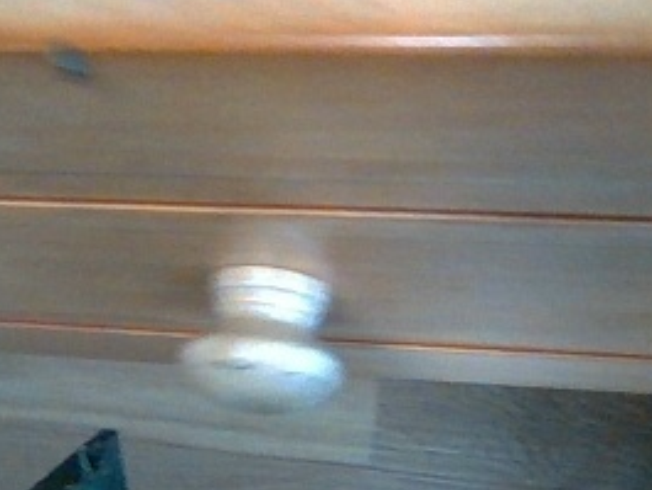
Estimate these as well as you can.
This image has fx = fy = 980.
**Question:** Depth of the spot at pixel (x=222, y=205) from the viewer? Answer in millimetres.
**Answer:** Approximately 129 mm.

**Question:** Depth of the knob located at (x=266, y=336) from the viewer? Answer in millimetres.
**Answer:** Approximately 148 mm.

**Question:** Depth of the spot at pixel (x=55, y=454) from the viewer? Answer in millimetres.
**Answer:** Approximately 517 mm.

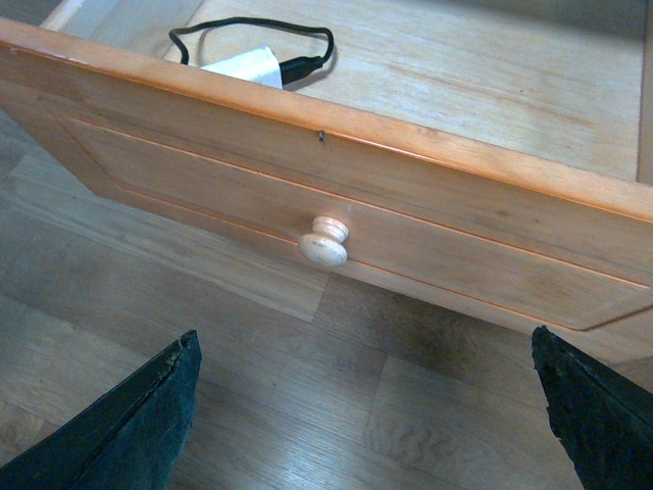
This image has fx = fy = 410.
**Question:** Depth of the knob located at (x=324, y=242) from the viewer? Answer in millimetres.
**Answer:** Approximately 190 mm.

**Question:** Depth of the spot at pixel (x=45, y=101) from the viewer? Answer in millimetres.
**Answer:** Approximately 194 mm.

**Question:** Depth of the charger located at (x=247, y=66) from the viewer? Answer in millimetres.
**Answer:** Approximately 250 mm.

